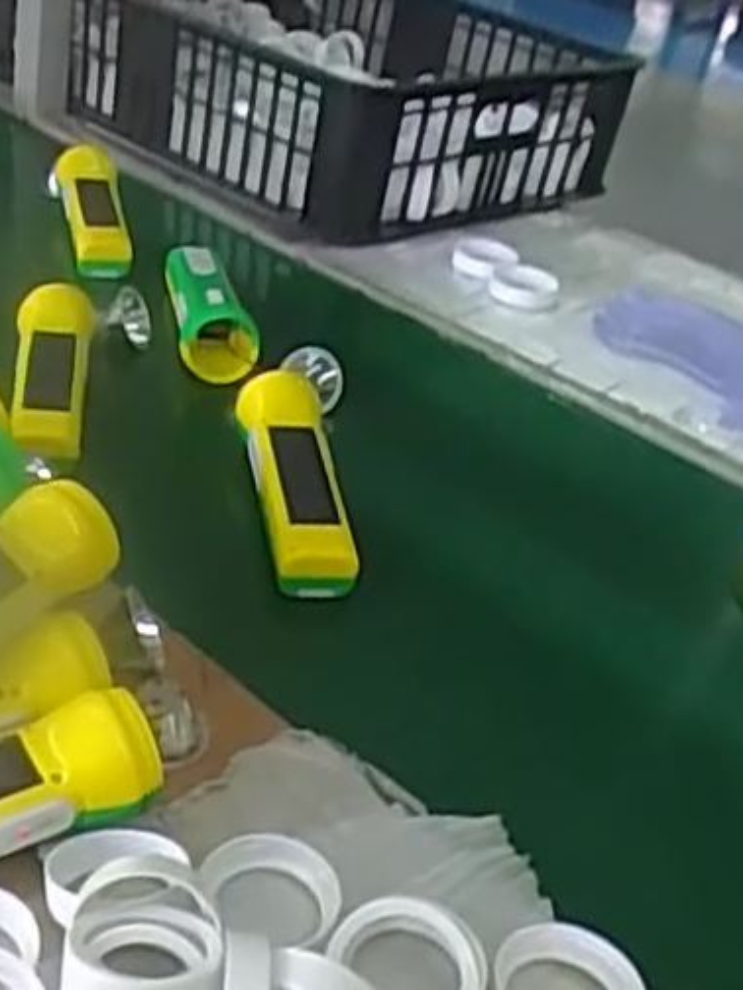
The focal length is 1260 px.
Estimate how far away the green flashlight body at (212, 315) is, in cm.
90.3
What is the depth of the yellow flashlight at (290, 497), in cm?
71.1
